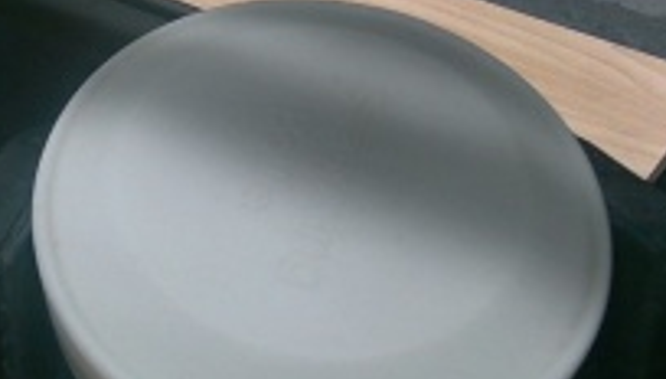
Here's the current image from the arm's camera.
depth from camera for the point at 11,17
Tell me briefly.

It's 29 cm away.

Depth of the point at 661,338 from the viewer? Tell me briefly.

It's 7 cm away.

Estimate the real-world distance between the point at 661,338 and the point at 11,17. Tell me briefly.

approx 28 cm

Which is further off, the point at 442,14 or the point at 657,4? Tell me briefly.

The point at 657,4 is the farther one.

